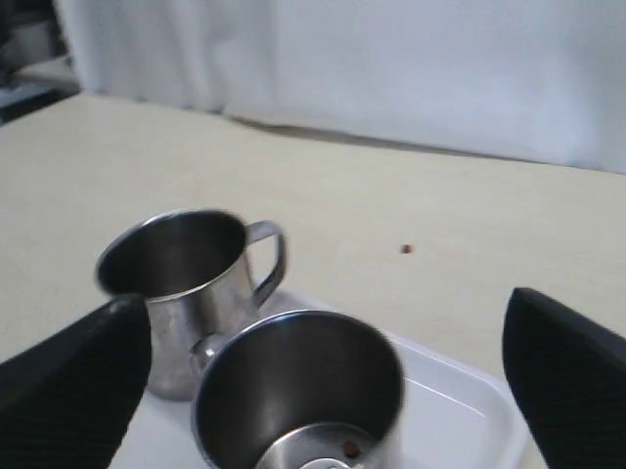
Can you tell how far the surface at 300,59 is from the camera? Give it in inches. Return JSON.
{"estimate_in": 20.9}
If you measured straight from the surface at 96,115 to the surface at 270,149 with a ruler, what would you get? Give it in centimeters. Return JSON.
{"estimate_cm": 34.1}
